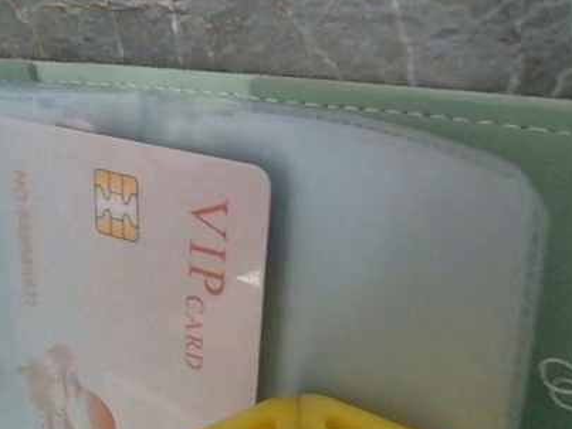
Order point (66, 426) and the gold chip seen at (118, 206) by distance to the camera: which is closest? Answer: gold chip seen at (118, 206)
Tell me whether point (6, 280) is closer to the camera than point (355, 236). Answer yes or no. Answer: No.
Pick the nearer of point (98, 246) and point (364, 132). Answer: point (364, 132)
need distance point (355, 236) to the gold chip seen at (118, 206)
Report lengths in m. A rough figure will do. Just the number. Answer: 0.04
